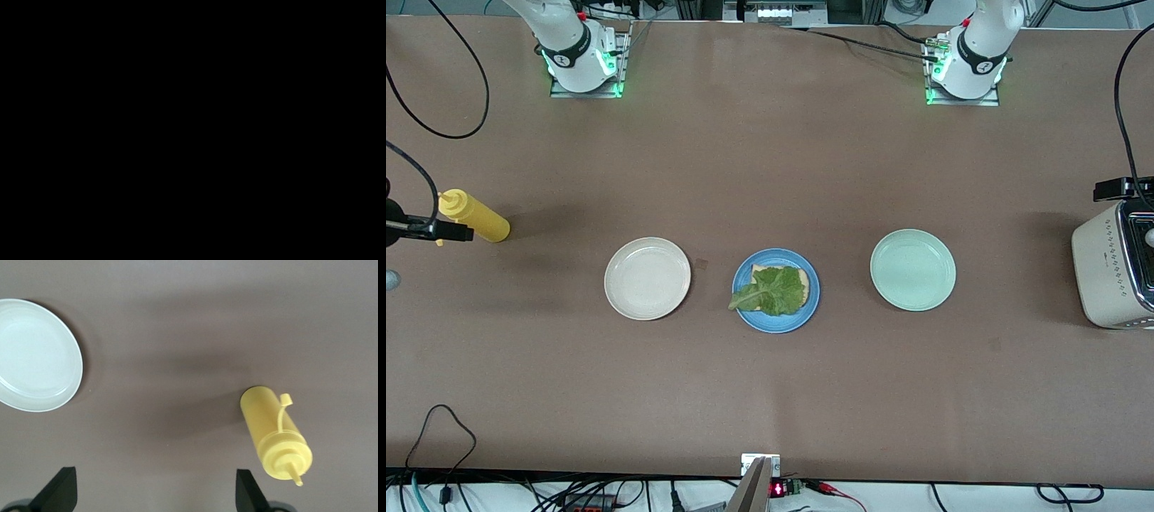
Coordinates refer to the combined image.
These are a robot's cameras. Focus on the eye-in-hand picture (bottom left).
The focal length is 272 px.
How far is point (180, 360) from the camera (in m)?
0.466
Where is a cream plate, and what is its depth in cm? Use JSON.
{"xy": [23, 355], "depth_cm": 46.8}
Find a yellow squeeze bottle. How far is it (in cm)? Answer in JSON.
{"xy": [274, 434], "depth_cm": 34.6}
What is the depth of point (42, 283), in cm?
42.7
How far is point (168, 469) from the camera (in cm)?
55.8
